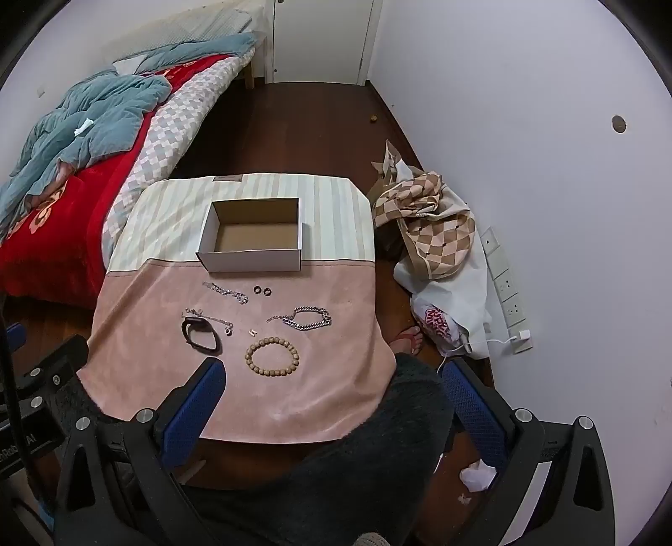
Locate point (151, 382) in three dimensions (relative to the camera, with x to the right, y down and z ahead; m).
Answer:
(-0.315, 0.168, 0.342)

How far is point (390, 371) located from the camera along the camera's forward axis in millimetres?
437

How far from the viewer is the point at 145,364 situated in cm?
35.2

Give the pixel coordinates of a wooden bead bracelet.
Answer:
(272,352)

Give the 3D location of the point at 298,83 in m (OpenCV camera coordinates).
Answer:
(-0.322, -1.828, 1.806)

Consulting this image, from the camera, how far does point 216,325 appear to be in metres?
0.406

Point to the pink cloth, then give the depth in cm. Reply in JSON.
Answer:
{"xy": [293, 387], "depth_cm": 37.9}

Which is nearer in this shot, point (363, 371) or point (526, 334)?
point (363, 371)

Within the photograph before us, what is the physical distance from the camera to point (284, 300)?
0.442 metres

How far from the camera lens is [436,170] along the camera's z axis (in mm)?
1108

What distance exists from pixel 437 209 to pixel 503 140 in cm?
37.3

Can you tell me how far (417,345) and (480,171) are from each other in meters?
0.685

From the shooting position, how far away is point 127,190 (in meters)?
0.483

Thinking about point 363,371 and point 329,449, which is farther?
point 363,371

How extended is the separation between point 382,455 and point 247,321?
0.299m

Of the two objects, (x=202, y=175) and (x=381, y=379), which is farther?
(x=202, y=175)

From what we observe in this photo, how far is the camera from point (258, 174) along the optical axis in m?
0.568

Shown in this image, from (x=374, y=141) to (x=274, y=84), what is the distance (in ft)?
4.045

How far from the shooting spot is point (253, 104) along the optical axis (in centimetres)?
155.4
